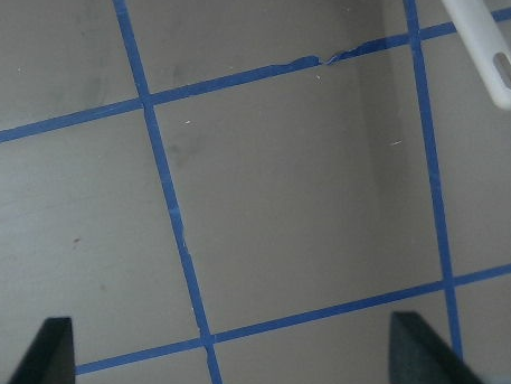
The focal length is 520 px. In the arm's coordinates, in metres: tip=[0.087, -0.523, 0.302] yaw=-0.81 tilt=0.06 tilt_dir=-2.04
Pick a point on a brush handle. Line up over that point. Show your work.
Brush handle: pixel (492, 56)
Spot straight below the gripper: (197, 151)
Offset right in the image: about 0.210 m
Offset up in the image: about 0.082 m
Image right, in the arm's axes = (cos(yaw), sin(yaw)) = (cos(-0.81), sin(-0.81)) = (0.689, -0.724)
Image up, in the arm's axes = (-sin(yaw), cos(yaw)) = (0.724, 0.689)
Move = offset right * image right + offset up * image up = 0.210 * (0.689, -0.724) + 0.082 * (0.724, 0.689) = (0.204, -0.096) m
New position = tip + move = (0.087, -0.523) + (0.204, -0.096) = (0.291, -0.619) m
Distance to move = sqrt(0.204^2 + (-0.096)^2) = 0.225 m
Lined up before moving (within 0.02 m)? 0.225 >= 0.02, so no
